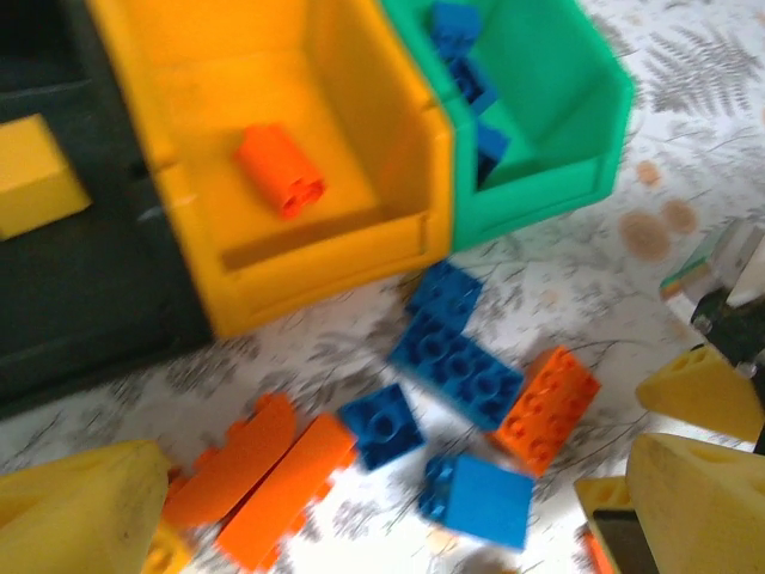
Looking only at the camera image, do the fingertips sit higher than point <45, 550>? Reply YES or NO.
YES.
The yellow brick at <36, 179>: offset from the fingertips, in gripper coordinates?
Left by 0.152 metres, up by 0.027 metres and forward by 0.127 metres.
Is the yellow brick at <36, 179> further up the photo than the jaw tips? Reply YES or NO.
YES.
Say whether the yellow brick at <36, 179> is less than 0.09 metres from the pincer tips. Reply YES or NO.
NO.
